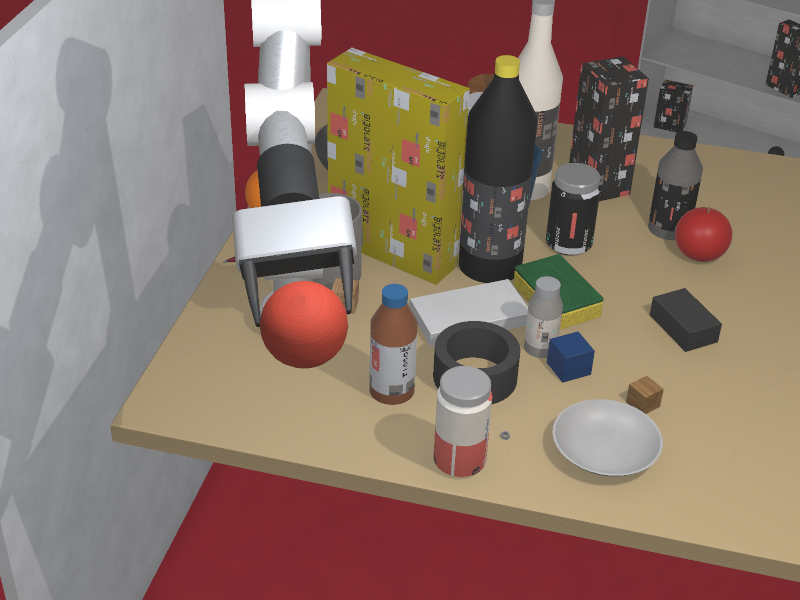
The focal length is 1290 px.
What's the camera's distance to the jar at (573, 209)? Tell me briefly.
About 5.7 ft from the camera.
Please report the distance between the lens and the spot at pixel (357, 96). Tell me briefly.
Around 5.4 ft.
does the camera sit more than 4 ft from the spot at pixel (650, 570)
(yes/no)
yes
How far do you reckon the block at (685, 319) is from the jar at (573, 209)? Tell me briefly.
Around 0.7 ft.
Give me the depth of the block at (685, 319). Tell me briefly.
Around 5.4 ft.
